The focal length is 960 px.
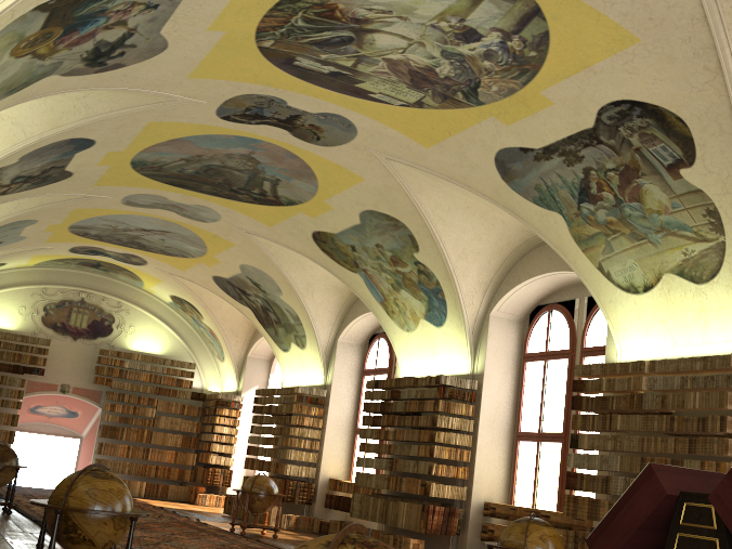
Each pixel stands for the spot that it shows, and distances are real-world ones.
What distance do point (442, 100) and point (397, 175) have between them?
10.9 ft

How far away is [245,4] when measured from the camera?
12.0 meters

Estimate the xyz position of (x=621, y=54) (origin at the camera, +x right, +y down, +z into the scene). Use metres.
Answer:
(3.21, -2.77, 11.97)

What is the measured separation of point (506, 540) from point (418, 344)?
957 cm

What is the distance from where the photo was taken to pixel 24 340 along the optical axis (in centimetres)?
3224

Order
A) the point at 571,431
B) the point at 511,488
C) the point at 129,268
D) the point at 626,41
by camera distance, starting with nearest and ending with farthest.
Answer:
1. the point at 626,41
2. the point at 571,431
3. the point at 511,488
4. the point at 129,268

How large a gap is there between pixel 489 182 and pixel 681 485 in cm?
1064

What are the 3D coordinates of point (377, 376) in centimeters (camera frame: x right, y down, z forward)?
(32, 280, 2643)

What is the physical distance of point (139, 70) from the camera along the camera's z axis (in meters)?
13.8

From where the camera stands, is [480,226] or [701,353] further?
[480,226]

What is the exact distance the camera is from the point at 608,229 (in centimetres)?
1517

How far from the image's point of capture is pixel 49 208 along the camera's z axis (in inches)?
918

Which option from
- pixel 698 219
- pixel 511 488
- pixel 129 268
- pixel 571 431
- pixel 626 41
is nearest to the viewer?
pixel 626 41

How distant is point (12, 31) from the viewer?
981cm

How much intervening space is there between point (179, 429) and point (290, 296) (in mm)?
9868

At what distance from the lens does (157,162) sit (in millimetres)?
19865

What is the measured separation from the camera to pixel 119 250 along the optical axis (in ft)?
98.3

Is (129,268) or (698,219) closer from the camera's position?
(698,219)

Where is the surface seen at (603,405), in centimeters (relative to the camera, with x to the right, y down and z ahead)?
(367, 202, 1478)

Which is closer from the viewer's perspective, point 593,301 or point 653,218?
point 653,218

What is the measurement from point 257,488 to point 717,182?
43.9 ft

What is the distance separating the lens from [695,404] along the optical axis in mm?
13051

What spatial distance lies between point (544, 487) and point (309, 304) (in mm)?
9862
